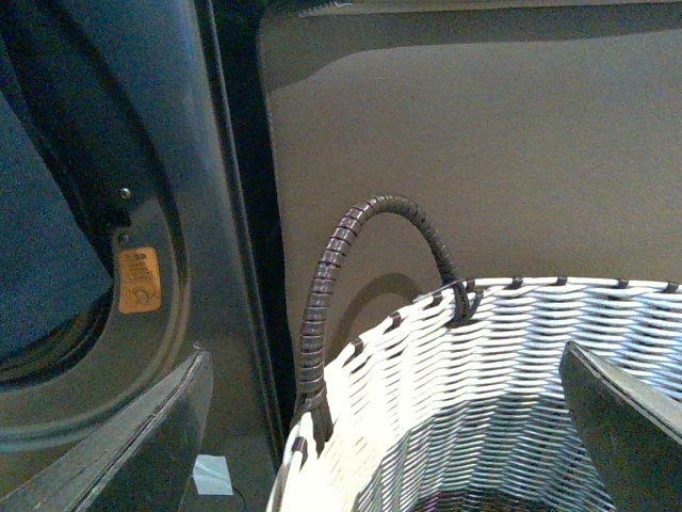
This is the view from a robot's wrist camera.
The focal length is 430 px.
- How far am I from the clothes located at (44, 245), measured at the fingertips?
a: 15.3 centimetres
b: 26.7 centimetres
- b
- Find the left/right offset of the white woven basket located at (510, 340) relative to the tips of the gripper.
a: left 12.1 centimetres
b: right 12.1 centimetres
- b
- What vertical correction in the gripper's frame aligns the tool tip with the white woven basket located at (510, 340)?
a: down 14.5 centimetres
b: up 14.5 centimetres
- a
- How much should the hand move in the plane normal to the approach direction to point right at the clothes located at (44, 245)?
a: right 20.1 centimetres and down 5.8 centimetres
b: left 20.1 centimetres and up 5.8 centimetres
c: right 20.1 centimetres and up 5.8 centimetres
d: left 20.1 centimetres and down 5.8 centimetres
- d
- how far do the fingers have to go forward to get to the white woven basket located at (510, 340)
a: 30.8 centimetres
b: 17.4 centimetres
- b
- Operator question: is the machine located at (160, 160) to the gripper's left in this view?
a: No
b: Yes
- b
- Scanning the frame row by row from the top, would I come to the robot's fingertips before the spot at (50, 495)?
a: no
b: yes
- b
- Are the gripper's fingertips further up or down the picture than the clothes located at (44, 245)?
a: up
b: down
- b
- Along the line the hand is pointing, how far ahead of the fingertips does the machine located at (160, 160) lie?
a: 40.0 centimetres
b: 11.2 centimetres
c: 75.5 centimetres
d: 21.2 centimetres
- d
